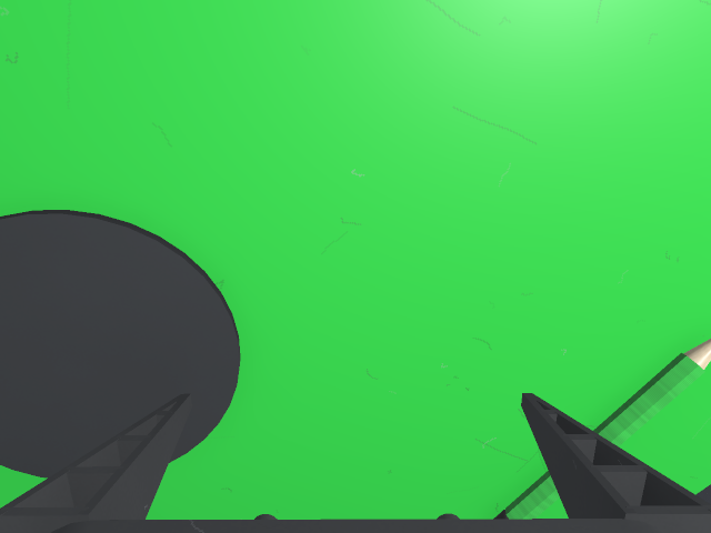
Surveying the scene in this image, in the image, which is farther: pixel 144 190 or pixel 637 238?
pixel 637 238

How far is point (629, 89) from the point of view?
154mm

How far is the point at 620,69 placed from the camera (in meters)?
0.151

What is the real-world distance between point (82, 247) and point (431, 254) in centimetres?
10.8

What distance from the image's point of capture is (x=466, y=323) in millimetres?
180

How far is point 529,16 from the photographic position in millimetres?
141

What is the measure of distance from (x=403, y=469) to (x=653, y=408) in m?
0.105

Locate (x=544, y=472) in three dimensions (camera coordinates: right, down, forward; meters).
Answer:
(0.085, 0.092, 0.218)

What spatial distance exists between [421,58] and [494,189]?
1.89 inches

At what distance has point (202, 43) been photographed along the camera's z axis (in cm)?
13.0

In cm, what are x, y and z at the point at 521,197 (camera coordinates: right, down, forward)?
(5.6, -2.3, 16.3)

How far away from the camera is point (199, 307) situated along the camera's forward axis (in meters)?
0.155

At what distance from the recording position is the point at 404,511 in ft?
0.701

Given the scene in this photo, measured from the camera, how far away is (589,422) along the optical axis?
0.211 meters

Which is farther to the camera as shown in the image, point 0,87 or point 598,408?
point 598,408

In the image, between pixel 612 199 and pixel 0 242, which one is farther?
pixel 612 199

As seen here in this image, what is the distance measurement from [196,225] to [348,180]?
0.160 ft

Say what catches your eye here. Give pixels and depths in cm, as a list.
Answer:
- coaster (103, 337): 15.4 cm
- pencil (622, 423): 20.2 cm
